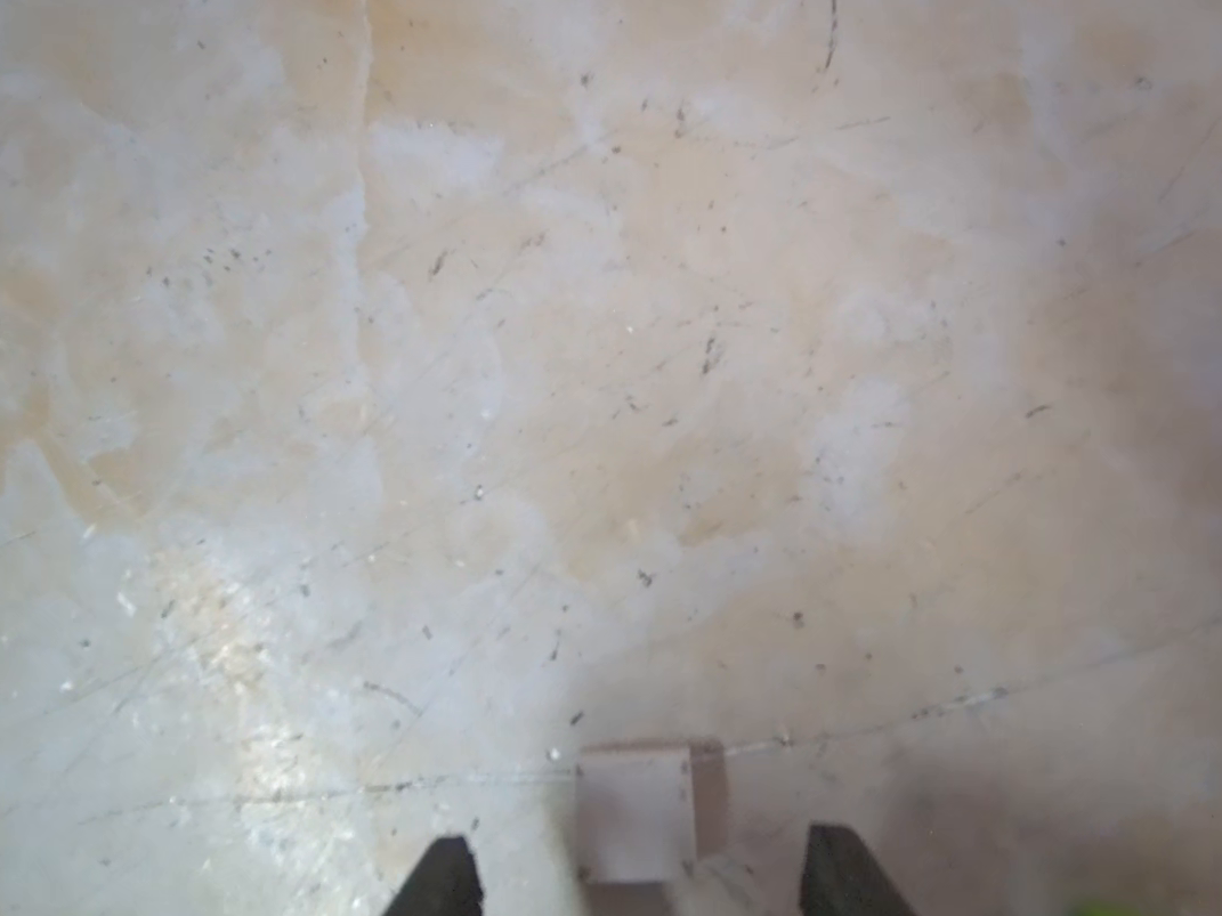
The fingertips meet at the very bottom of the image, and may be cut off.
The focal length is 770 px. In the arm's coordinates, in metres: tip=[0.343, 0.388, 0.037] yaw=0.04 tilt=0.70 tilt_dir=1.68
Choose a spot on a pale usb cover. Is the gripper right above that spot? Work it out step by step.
Pale usb cover: at (632, 796)
Where the gripper would land: (645, 857)
Gap right in the image ≈ -0.002 m
Gap up in the image ≈ 0.008 m
Image right, in the arm's axes = (cos(yaw), sin(yaw)) = (cos(0.04), sin(0.04)) = (0.999, 0.040)
Image up, in the arm's axes = (-sin(yaw), cos(yaw)) = (-0.040, 0.999)
Move = gap right × image right + gap up × image up = -0.002 × (0.999, 0.040) + 0.008 × (-0.040, 0.999) = (-0.002, 0.008) m
Target = tip + move = (0.343, 0.388) + (-0.002, 0.008) = (0.341, 0.396) m
Length of the move = √((-0.002)² + 0.008²) = 0.008 m
Lined up (within 0.02 m)? 0.008 < 0.02, so yes
